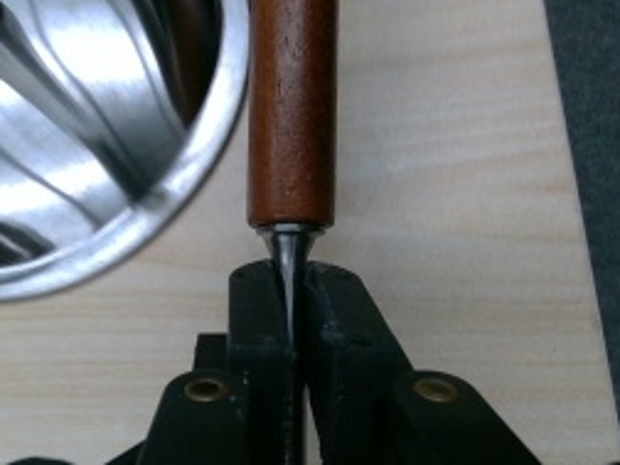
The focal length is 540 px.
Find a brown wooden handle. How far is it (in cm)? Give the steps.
Position in the image: (281, 119)
Opposite edges: (252, 102), (335, 102)
Size in pixels = 335 - 252 = 83 px
Real size ≈ 1.5 cm
Depth = focal length * real size / size in pixels = 540 * 1.5 / 83 = 9.8 cm
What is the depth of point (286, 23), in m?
0.091
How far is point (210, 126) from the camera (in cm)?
15.2
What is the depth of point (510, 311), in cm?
13.4
